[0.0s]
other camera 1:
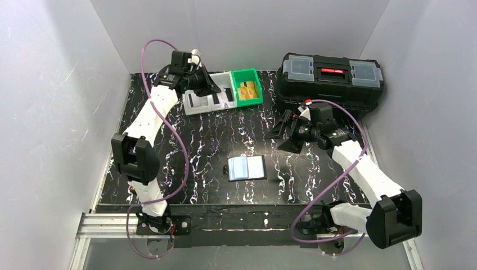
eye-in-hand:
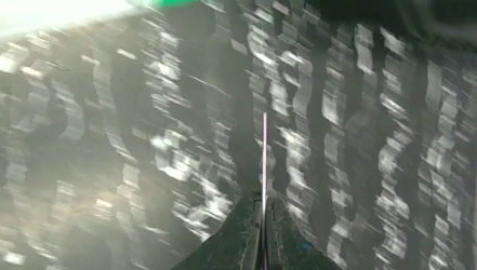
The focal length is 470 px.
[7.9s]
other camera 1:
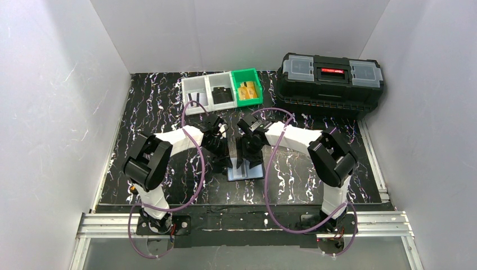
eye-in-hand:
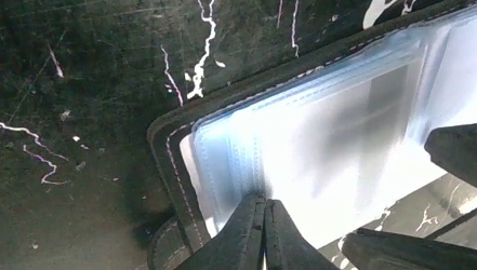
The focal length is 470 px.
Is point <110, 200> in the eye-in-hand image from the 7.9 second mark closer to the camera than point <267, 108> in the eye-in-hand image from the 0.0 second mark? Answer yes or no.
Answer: yes
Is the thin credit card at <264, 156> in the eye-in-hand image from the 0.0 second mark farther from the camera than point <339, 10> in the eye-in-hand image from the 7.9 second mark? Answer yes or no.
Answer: yes
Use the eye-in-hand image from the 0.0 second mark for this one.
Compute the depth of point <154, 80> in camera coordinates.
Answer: 0.370 m
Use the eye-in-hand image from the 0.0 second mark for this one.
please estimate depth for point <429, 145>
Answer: 0.617 m
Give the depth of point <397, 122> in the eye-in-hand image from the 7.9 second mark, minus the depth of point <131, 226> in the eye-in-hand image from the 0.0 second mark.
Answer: -0.212 m
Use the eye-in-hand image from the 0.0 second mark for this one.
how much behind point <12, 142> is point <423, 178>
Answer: 0.303 m
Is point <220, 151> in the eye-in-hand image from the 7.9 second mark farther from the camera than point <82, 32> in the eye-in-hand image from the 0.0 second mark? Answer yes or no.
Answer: no
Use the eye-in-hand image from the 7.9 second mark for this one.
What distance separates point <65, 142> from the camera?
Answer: 0.107 m
